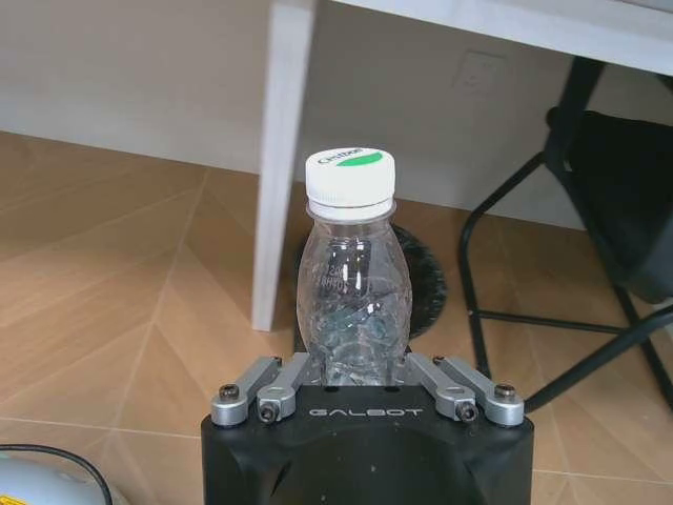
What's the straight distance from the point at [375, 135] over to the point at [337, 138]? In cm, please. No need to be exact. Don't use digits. ten centimetres
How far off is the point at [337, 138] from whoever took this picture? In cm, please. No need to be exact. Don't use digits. one hundred four centimetres
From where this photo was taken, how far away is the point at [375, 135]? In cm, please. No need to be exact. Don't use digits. one hundred four centimetres
